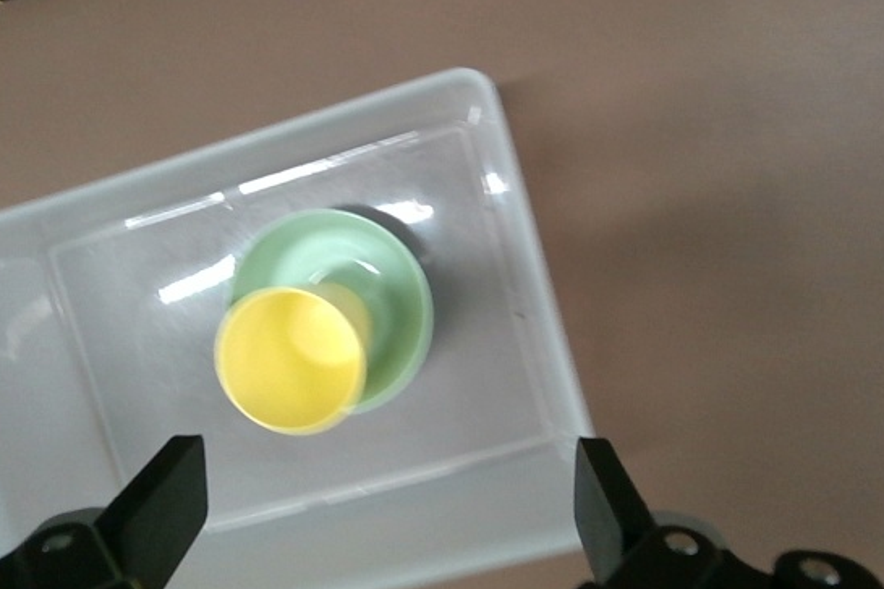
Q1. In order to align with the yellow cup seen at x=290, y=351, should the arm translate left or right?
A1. Left.

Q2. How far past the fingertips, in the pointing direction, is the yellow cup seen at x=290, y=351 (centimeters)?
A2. 22.0 cm.

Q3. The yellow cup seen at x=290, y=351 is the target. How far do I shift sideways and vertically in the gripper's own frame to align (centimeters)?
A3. Left 7.6 cm, down 2.7 cm.

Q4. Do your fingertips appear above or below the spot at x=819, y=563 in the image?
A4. Above.

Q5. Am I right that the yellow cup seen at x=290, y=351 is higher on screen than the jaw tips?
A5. Yes.

